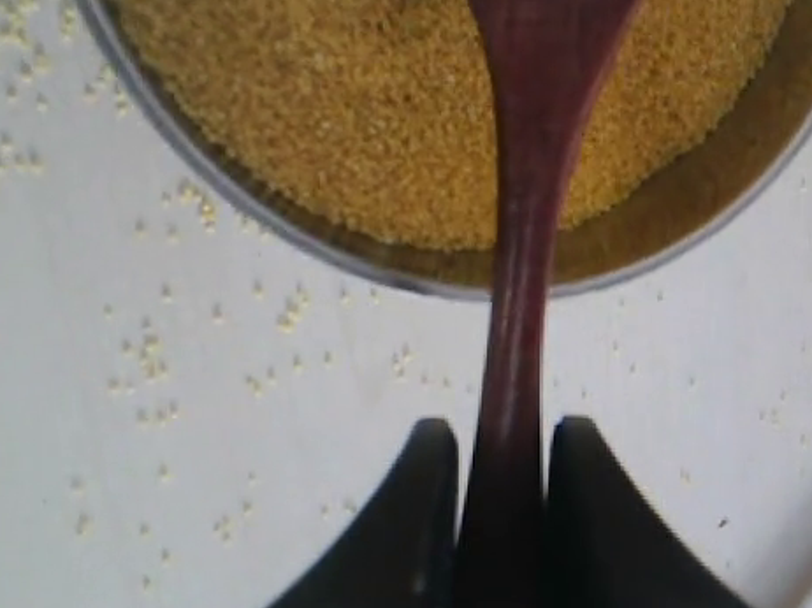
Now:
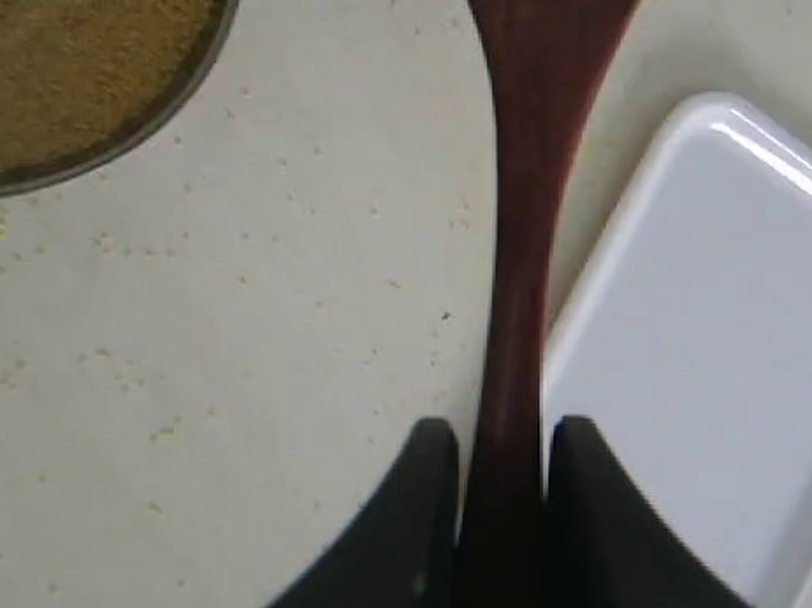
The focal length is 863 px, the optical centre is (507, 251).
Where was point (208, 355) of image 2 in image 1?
hidden
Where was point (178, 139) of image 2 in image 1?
hidden
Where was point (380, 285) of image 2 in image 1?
[670, 475]
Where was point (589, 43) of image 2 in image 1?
moved
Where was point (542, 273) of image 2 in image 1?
moved
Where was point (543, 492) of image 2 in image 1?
on the gripper
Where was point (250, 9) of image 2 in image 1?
hidden
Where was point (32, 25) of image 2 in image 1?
hidden
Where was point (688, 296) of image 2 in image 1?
out of view
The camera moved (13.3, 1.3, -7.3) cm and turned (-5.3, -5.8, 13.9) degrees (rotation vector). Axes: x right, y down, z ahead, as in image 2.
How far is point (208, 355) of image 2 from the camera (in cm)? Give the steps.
In image 1: hidden, so can't triangulate
Depth by eye ≈ 30.6 cm
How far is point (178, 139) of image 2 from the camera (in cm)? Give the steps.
In image 1: hidden, so can't triangulate
Depth by eye ≈ 29.0 cm
